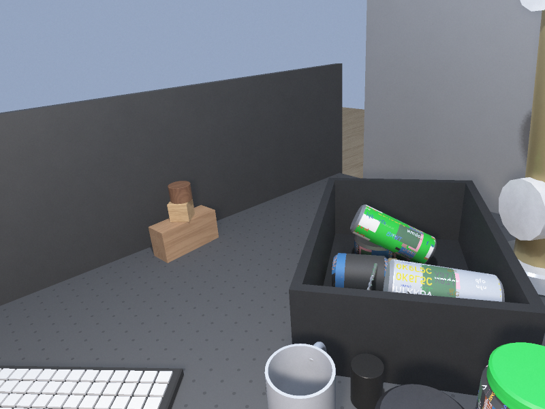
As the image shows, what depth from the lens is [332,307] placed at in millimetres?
447

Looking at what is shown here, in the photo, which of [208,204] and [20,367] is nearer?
[20,367]

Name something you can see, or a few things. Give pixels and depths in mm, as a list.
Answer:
- cylinder (366, 381): 419 mm
- block (180, 211): 766 mm
- can (393, 235): 643 mm

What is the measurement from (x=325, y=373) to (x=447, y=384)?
0.160 meters

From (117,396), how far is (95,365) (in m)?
0.092

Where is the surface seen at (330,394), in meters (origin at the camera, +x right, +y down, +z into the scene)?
(0.052, 0.170, 0.357)

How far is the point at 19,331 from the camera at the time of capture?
604 millimetres

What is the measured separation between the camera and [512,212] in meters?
0.607

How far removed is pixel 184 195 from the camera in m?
0.758

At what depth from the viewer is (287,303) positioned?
62.2 centimetres

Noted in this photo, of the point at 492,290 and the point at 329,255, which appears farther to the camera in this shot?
the point at 329,255

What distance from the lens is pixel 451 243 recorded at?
0.753m

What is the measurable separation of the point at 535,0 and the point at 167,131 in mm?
623

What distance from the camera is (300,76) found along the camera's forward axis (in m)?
0.978

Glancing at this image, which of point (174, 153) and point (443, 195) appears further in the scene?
point (174, 153)

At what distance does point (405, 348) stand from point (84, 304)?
0.507 m

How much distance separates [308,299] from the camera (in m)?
0.451

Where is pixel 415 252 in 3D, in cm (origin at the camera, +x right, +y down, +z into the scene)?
(23.2, 7.8, 64.2)
